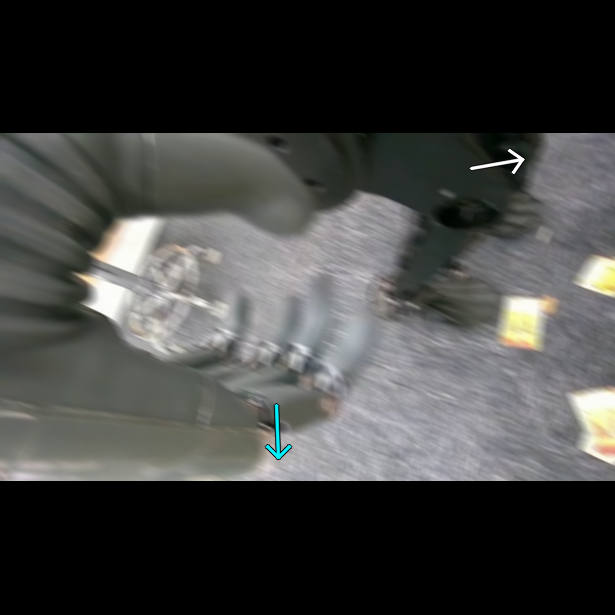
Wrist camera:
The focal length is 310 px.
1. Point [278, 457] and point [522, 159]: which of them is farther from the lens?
Point [278, 457] lies farther out.
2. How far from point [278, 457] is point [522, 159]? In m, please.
0.732 m
